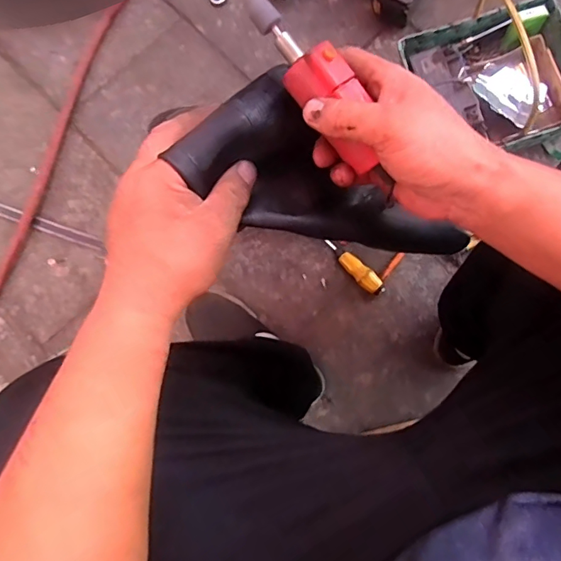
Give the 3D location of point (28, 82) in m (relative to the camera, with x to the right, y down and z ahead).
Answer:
(-0.485, -0.392, 0.955)

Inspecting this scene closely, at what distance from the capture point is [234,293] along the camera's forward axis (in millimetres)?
861

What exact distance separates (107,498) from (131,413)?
0.150ft

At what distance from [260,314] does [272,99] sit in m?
0.55

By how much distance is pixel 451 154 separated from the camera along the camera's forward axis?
0.28 meters

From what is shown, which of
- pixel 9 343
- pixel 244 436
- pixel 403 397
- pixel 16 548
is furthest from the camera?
pixel 9 343

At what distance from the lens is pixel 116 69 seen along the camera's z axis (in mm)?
936

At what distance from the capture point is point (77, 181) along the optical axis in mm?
920

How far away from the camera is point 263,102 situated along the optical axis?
34.4 centimetres

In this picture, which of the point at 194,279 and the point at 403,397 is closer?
the point at 194,279

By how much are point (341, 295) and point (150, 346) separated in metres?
0.56

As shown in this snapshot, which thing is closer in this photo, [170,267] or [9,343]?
[170,267]

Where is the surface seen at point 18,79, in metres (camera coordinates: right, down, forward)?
(-0.507, -0.398, 0.960)

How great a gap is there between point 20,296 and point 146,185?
71.8 cm

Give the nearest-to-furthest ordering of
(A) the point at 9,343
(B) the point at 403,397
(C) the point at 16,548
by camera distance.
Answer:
(C) the point at 16,548 < (B) the point at 403,397 < (A) the point at 9,343

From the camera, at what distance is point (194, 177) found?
0.33m

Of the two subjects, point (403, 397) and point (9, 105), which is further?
point (9, 105)

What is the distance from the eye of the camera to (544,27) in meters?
0.76

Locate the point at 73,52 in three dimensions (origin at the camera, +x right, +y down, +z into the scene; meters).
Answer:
(-0.404, -0.455, 0.953)

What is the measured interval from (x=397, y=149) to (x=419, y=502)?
0.28 m

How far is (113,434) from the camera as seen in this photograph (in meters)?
0.30

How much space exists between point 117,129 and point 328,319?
53.9cm

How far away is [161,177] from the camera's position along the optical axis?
31.6cm
